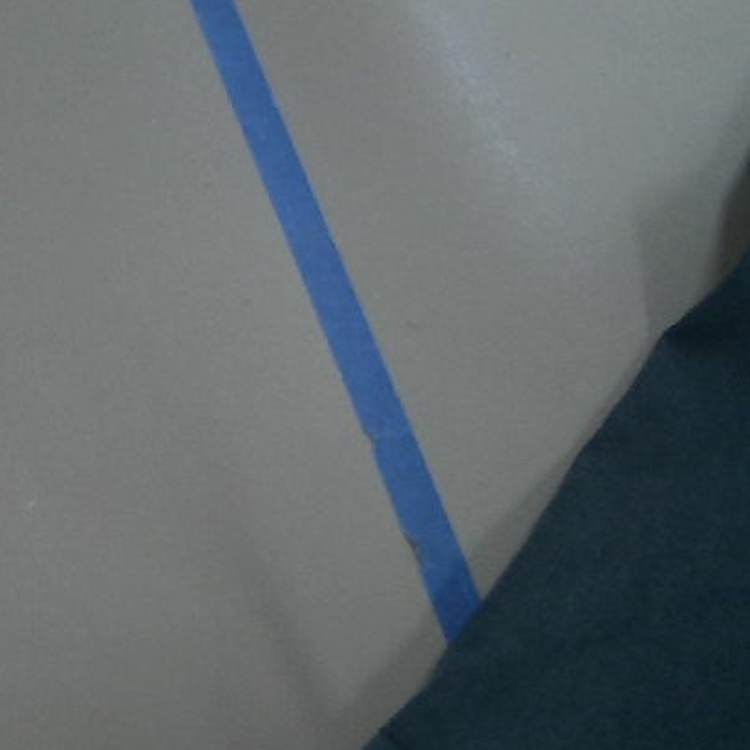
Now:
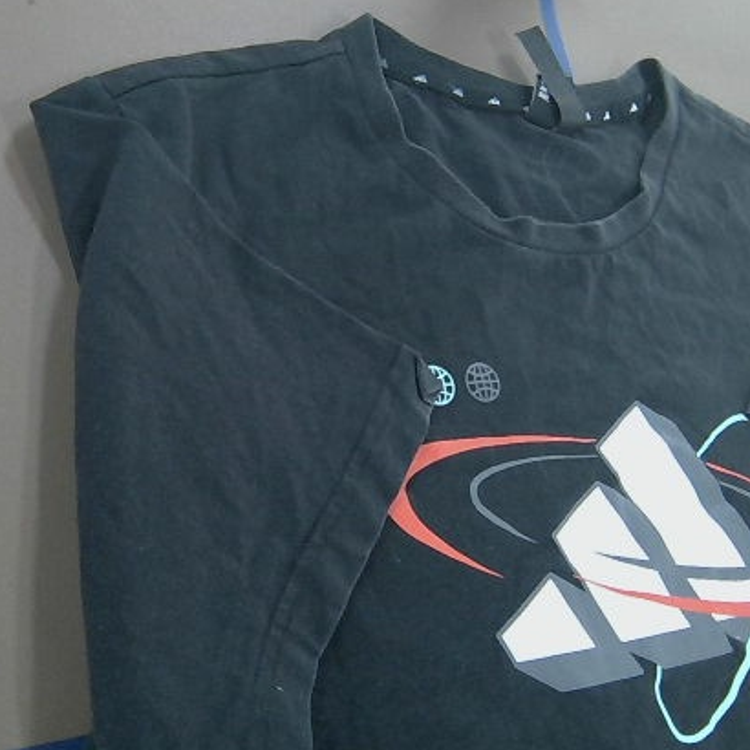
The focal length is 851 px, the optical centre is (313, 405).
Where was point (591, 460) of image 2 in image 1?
out of view
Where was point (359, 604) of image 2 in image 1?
out of view
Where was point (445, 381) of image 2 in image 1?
out of view
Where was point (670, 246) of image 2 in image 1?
out of view
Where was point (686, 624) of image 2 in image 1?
out of view
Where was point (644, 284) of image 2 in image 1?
out of view
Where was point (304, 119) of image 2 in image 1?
out of view
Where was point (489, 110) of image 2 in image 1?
out of view
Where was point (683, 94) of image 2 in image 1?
out of view
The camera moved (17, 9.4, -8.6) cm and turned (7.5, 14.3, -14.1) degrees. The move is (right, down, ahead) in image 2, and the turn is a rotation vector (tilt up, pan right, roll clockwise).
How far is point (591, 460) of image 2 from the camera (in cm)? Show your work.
Same point in image 1: out of view, so can't triangulate
Depth by eye ≈ 37.2 cm
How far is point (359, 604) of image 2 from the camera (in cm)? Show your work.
Same point in image 1: out of view, so can't triangulate
Depth by eye ≈ 30.6 cm
